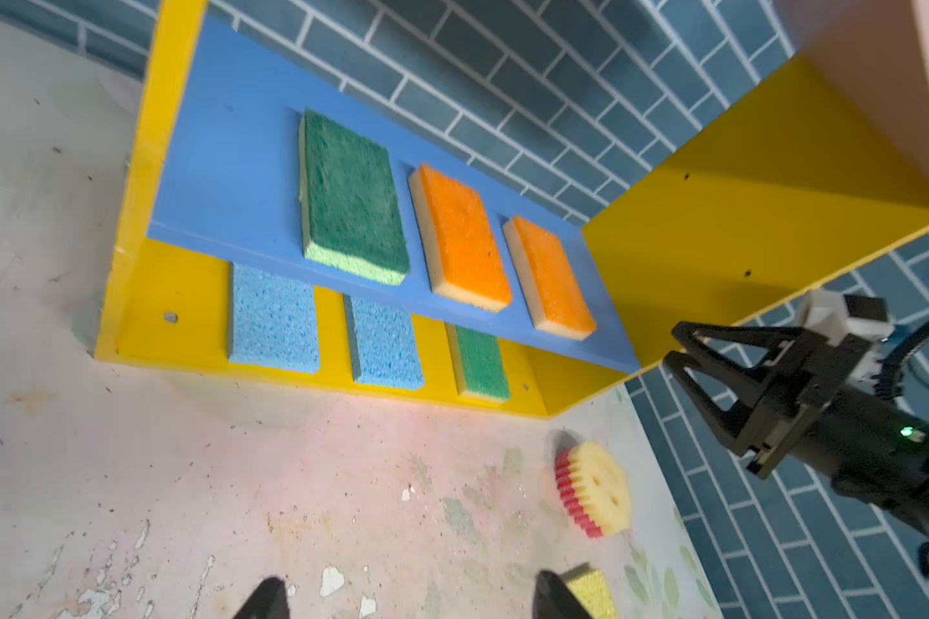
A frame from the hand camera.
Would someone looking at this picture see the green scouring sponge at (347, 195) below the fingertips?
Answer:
No.
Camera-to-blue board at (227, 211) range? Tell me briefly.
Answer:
9.7 in or so.
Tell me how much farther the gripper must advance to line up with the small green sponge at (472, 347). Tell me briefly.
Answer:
Roughly 15.6 in ahead of the tips.
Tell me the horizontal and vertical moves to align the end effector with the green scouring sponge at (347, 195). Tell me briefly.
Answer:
Slide 1.4 in left and 1.6 in up.
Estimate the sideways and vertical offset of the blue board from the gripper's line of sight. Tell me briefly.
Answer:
That's 3.9 in left and 1.6 in up.
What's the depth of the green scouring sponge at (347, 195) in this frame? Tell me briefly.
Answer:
It's 11.3 in away.
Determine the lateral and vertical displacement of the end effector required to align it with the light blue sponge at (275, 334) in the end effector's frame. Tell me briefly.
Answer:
Go 4.3 in left and 2.8 in down.
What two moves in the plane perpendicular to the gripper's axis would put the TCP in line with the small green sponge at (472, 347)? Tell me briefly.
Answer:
Go 3.3 in right and 5.9 in down.
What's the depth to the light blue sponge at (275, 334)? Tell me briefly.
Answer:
14.5 in.
